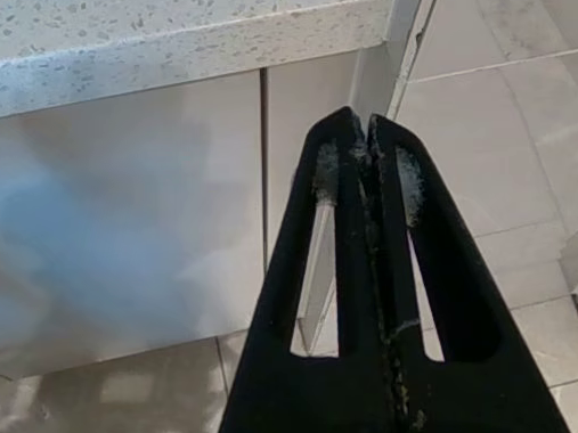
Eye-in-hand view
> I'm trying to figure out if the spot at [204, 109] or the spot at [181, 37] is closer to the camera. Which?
The spot at [181, 37]
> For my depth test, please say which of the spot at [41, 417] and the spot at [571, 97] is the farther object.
The spot at [41, 417]
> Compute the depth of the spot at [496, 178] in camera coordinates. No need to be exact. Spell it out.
Fifty-five centimetres
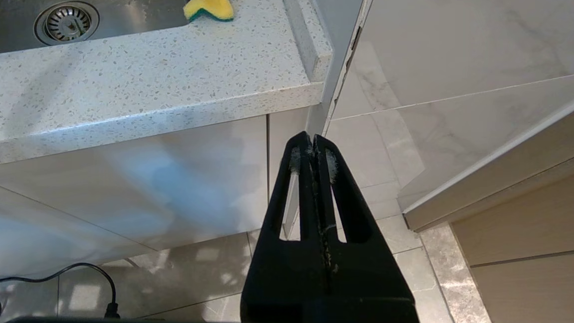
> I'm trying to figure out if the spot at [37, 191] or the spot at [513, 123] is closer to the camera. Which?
The spot at [37, 191]
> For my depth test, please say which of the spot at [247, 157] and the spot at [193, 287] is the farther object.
The spot at [193, 287]
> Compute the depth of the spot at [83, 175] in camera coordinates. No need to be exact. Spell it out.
Forty-one centimetres
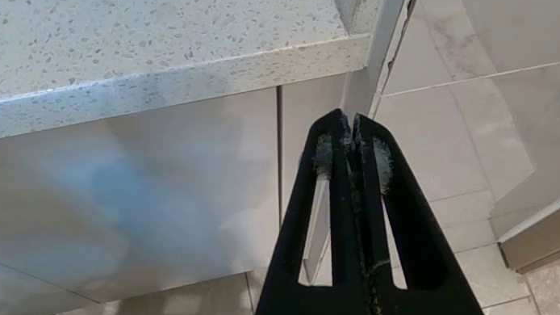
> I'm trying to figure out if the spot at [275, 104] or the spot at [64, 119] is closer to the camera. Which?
The spot at [64, 119]
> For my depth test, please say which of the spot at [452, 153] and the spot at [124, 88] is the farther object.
The spot at [452, 153]
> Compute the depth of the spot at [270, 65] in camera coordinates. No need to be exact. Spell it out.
Thirty-two centimetres
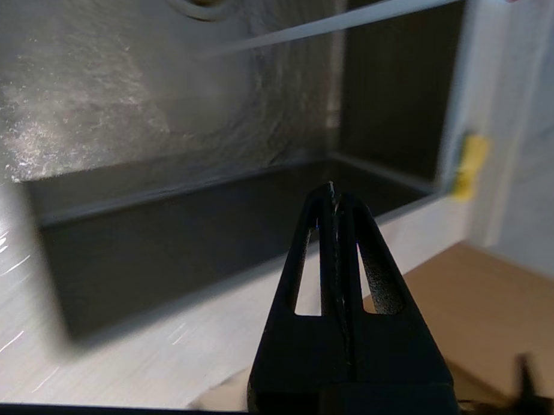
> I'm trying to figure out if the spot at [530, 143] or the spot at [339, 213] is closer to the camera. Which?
The spot at [339, 213]
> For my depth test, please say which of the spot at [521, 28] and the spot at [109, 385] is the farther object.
The spot at [521, 28]
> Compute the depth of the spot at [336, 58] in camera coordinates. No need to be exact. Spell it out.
Sixty-four centimetres
